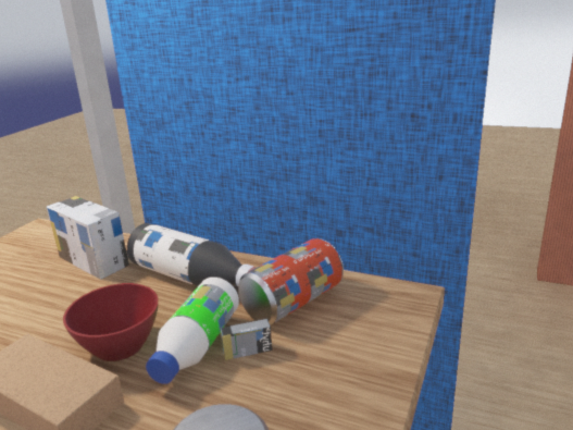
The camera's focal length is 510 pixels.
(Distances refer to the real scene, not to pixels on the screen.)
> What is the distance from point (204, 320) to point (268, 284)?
7.9 centimetres
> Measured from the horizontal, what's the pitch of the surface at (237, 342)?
90 deg
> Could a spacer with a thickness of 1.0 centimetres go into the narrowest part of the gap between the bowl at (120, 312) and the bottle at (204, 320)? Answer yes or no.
yes
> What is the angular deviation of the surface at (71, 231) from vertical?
0 deg
